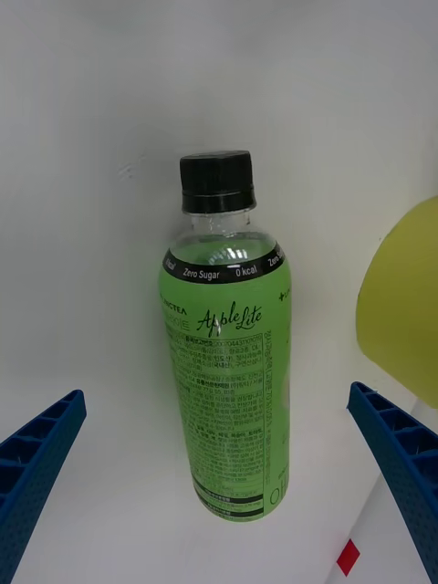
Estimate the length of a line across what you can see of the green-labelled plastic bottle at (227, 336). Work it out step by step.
Real size ≈ 5.8 cm
Opposite edges: (169, 347), (291, 326)
Size in pixels = √((291 - 169)² + (347 - 326)²) = 124 px
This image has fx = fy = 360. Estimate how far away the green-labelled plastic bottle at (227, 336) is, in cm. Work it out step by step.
Distance from the camera = focal length × real size / size in pixels = 360 × 5.8 / 124 = 16.8 cm
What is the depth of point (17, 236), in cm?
15.5
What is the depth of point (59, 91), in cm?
14.2
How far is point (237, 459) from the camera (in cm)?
18.5
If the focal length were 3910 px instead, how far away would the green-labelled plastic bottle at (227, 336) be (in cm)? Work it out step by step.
Distance from the camera = focal length × real size / size in pixels = 3910 × 5.8 / 124 = 182.9 cm
